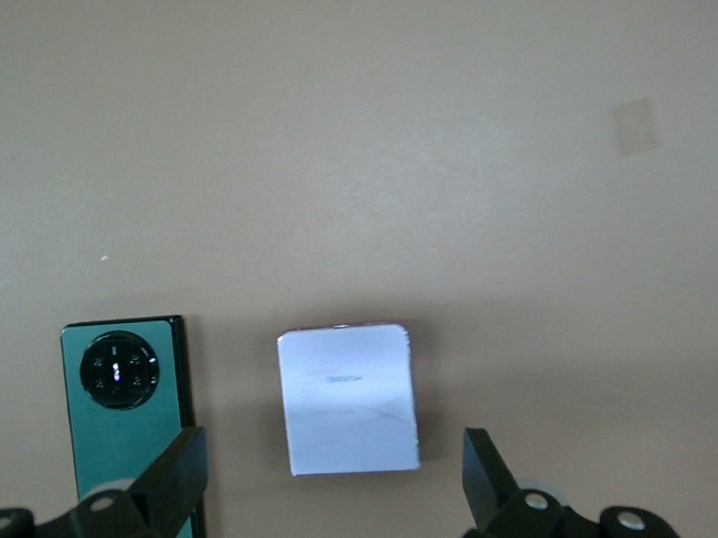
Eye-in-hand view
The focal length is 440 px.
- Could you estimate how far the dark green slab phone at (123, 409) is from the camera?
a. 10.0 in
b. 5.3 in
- a.
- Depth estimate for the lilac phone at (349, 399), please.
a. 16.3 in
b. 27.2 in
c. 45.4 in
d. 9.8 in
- d.
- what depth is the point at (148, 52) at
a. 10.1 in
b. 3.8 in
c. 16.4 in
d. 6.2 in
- a.
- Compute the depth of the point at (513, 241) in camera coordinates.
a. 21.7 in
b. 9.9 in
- b.
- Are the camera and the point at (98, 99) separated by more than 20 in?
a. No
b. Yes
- a.
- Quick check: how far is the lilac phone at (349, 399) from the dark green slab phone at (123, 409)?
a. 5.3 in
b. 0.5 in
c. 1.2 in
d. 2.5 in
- a.
